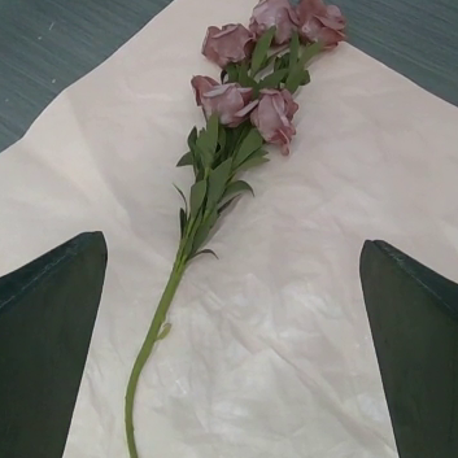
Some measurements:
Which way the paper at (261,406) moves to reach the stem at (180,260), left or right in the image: left.
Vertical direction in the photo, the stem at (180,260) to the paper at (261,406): down.
